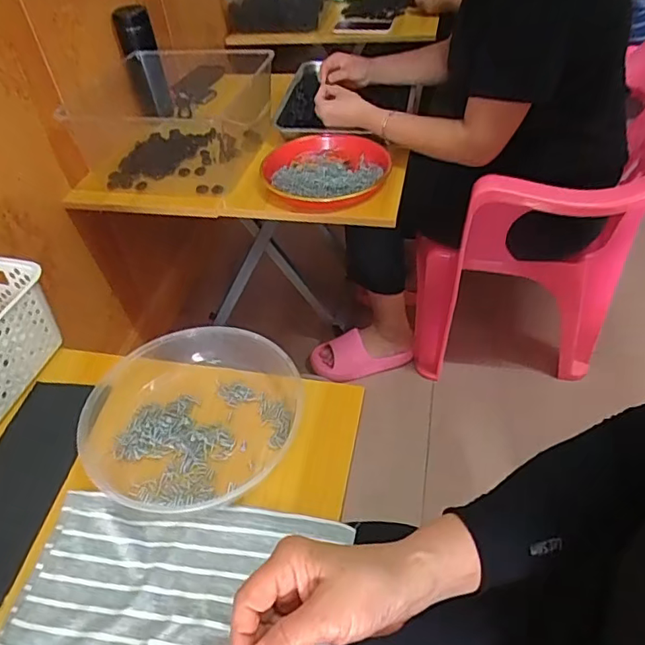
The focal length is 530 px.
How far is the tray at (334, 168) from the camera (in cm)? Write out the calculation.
Opposite edges: (261, 175), (392, 166)
Actual span ≈ 22.8 cm
Span in the image = √((392 − 261)² + (175 − 166)²) = 131 px
Depth = focal length × actual span ÷ span in the image = 530 × 22.8 ÷ 131 = 92.2 cm
